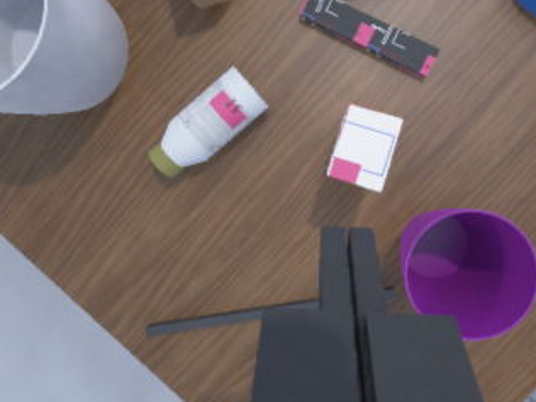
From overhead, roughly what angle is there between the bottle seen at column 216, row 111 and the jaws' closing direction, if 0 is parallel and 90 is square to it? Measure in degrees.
42
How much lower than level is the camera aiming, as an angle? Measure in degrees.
81
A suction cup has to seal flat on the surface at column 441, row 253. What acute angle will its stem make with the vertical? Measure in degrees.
0
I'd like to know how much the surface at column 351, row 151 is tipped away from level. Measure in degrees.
0
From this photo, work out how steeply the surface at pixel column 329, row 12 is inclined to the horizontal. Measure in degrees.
0
